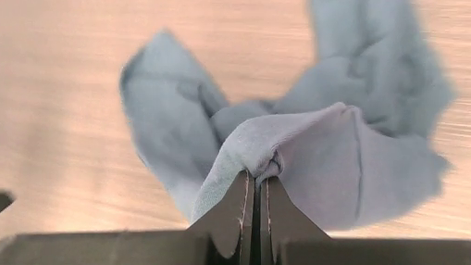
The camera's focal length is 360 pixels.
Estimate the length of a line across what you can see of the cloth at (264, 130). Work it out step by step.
Physical span ≈ 36.9 cm
Endpoints: (157, 177), (436, 56)
Span in the image = sqrt((436 - 157)^2 + (177 - 56)^2) = 304 px
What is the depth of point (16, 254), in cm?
3.4
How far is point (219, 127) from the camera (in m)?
0.45
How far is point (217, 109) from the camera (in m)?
0.46
